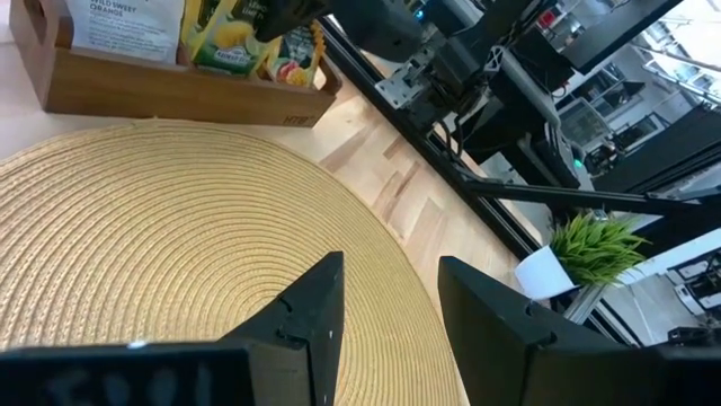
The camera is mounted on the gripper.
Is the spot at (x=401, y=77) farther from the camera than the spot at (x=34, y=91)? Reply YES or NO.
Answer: YES
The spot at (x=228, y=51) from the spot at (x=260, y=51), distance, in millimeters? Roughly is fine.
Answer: roughly 29mm
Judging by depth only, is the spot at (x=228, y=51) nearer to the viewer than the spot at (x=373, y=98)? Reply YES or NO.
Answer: YES
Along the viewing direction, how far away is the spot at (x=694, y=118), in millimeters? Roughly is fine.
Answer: roughly 3328mm
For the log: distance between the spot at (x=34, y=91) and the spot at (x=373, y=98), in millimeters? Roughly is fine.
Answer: roughly 411mm
